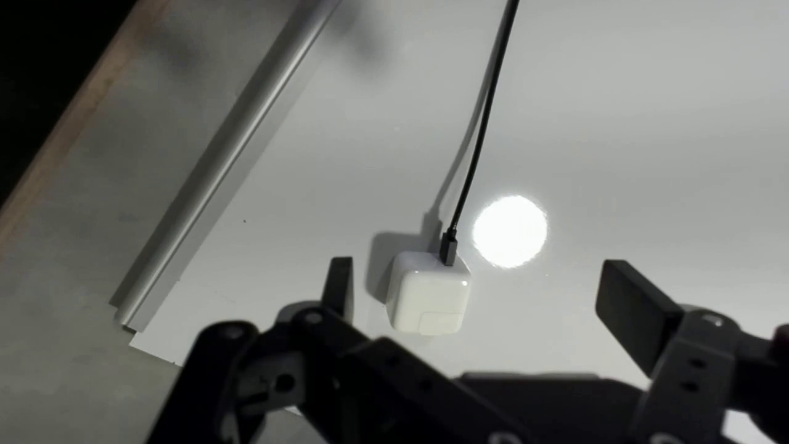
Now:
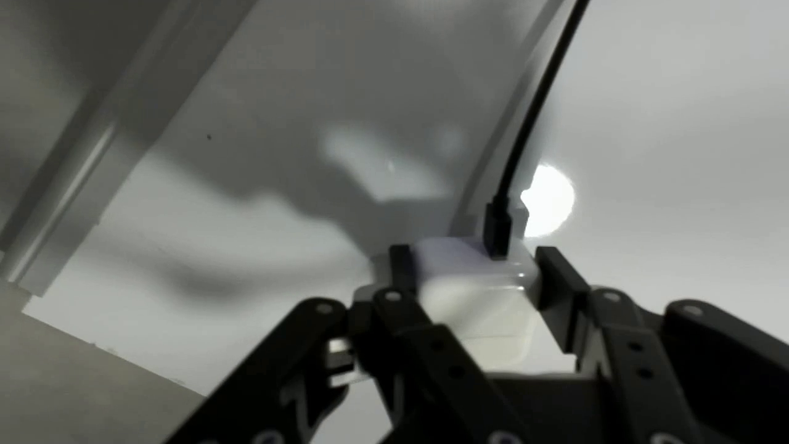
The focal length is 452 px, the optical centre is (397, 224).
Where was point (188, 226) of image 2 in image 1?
[233, 275]
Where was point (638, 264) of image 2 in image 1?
[523, 264]
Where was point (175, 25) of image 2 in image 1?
[223, 161]
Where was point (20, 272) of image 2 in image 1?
[131, 317]
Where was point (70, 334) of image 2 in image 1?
[158, 358]
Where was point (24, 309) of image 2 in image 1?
[131, 343]
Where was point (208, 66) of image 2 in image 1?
[242, 180]
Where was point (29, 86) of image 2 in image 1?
[138, 203]
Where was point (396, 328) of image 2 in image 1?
on the gripper
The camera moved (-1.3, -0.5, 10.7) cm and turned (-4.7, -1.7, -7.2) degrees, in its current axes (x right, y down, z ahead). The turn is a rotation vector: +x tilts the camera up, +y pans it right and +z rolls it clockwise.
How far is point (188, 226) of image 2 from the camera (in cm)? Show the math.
Same point in image 1: (233, 275)
Lens distortion: small
Without the rotation = (233, 275) rotated by (4.7, 1.7, 7.2) degrees = (246, 218)
Parallax in x = 246 − 188 = 58 px
Pixels from centre = 246 − 397 = -151 px
Depth = (focal length × move right − pixels from centre × move ahead) ÷ parallax = (452 × (-1.3) − (-151) × 10.7) ÷ 58 = (-587.6 − (-1615.7)) ÷ 58 = 1028.1 ÷ 58 = 17.7 cm
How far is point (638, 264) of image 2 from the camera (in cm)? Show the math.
Same point in image 1: (523, 264)
Lens distortion: small
Without the rotation = (523, 264) rotated by (4.7, 1.7, 7.2) degrees = (533, 243)
Parallax in x = 533 − 638 = -105 px
Pixels from centre = 533 − 397 = 136 px
Depth = (focal length × move right − pixels from centre × move ahead) ÷ parallax = (452 × (-1.3) − 136 × 10.7) ÷ (-105) = (-587.6 − 1455.2) ÷ (-105) = -2042.8 ÷ (-105) = 19.5 cm
